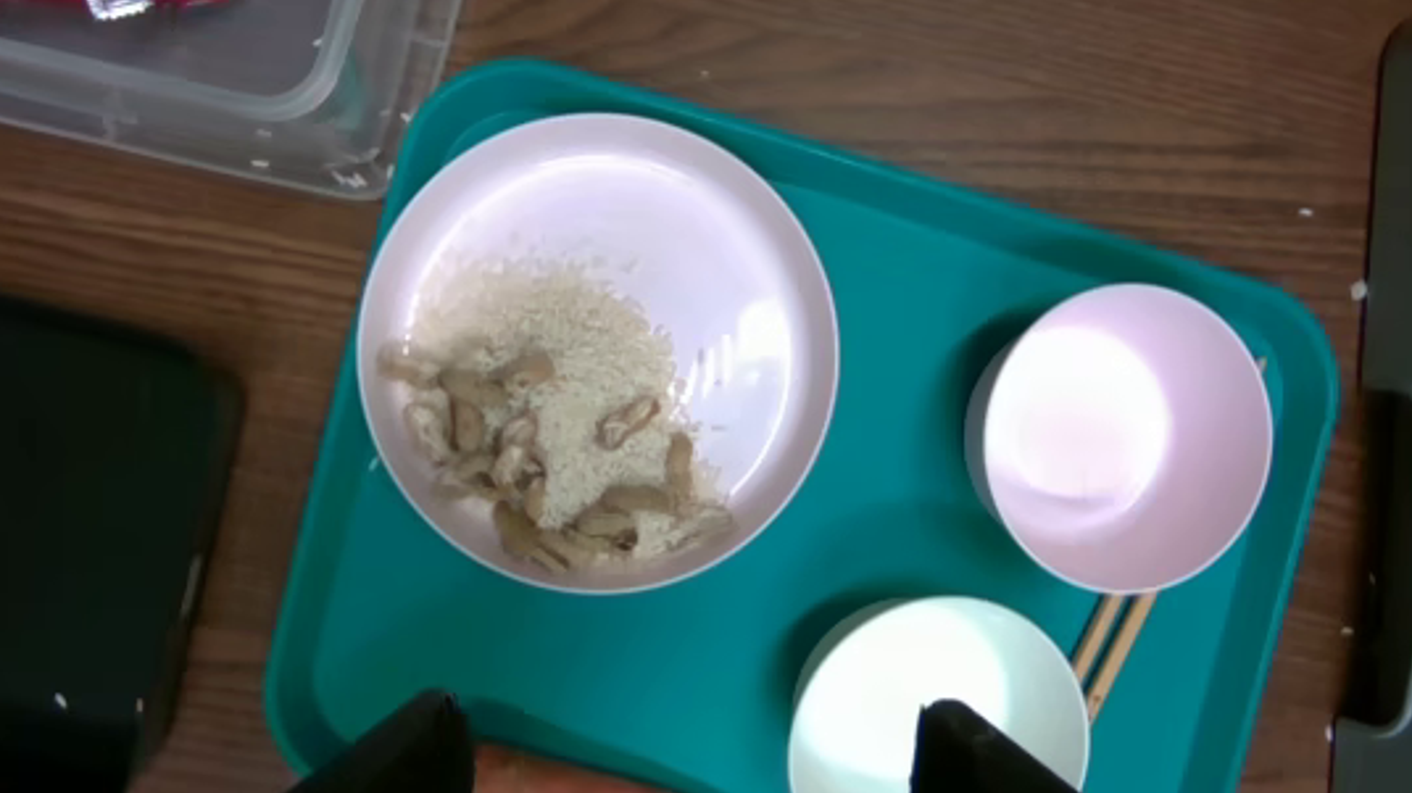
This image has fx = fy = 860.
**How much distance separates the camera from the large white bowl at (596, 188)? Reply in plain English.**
The large white bowl at (596, 188) lies at roughly 34.2 cm from the camera.

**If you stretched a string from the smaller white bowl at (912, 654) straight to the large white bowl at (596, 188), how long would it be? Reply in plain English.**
As the crow flies, the smaller white bowl at (912, 654) to the large white bowl at (596, 188) is 23.2 cm.

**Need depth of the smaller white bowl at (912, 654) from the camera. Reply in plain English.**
The estimated depth of the smaller white bowl at (912, 654) from the camera is 36.0 cm.

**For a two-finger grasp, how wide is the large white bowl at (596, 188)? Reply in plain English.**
To fit around the large white bowl at (596, 188), the fingers should spread 18.7 cm.

